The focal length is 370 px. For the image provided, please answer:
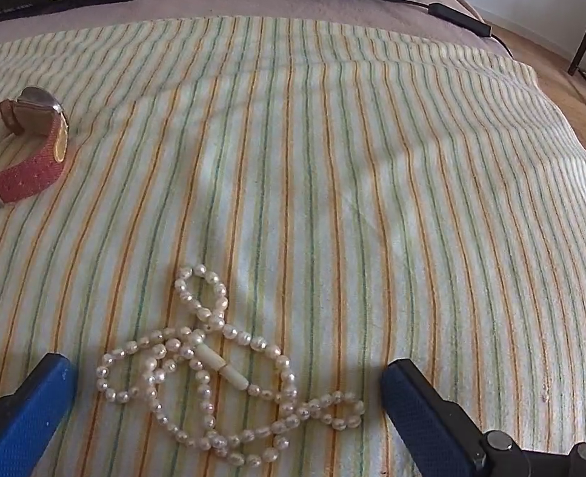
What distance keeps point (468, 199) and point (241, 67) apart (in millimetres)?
133

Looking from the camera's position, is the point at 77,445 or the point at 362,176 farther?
the point at 362,176

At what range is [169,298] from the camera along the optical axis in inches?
4.43

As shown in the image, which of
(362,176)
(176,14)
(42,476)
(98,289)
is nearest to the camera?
(42,476)

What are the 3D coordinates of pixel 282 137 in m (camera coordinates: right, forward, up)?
(-0.004, 0.158, 0.044)

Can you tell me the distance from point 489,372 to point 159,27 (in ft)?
0.866

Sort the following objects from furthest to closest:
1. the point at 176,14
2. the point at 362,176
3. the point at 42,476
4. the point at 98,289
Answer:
the point at 176,14
the point at 362,176
the point at 98,289
the point at 42,476

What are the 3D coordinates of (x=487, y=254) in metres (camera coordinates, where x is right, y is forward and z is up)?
(0.082, 0.142, -0.006)

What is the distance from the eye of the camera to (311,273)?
0.408ft

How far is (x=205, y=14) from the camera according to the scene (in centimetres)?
23.8

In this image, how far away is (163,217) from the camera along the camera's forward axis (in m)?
0.128

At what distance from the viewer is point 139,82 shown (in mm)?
172

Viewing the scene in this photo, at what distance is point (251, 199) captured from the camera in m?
0.137

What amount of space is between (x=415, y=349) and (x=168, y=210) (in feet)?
0.326

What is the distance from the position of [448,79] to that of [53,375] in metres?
0.252

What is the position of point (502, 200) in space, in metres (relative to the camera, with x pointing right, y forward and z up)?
(0.103, 0.160, 0.018)

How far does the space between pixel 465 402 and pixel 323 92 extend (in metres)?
0.153

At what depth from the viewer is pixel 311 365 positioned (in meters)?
0.108

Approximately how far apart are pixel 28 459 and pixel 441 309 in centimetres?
13.4

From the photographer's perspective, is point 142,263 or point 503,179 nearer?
point 142,263

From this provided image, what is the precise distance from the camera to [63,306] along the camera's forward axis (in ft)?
0.341

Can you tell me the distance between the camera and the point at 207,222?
0.129 meters

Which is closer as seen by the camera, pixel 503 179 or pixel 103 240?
pixel 103 240
